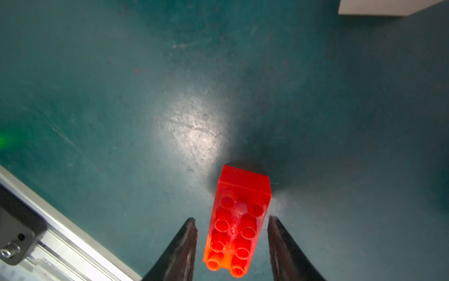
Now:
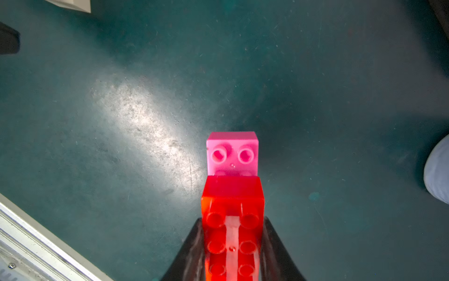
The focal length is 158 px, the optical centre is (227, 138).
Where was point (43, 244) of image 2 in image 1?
out of view
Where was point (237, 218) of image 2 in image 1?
moved
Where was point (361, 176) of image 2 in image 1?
out of view
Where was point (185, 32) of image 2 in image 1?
out of view
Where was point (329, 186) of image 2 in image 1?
out of view
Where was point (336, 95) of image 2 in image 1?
out of view
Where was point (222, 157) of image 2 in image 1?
moved
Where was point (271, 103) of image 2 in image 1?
out of view
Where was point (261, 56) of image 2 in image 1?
out of view
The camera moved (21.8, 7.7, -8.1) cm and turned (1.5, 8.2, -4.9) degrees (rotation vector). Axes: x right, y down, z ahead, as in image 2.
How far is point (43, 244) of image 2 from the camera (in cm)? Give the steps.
Same point in image 1: out of view, so can't triangulate
Depth ≈ 24.1 cm
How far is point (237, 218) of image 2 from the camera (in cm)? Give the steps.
Same point in image 1: it moved, so can't triangulate
Depth ≈ 8.2 cm
